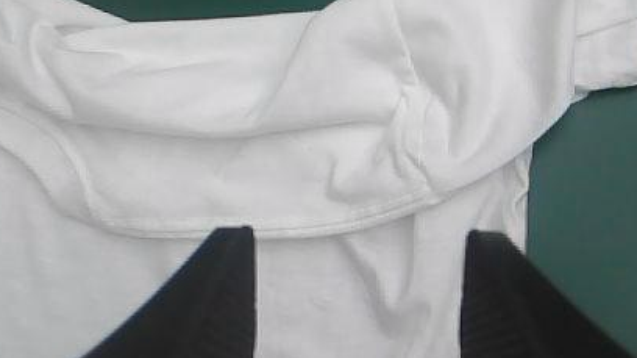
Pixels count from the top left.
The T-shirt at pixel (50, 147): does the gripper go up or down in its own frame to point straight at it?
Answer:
Move down.
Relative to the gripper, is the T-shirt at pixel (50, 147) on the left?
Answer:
Yes.
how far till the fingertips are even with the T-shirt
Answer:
That'd be 284 mm.
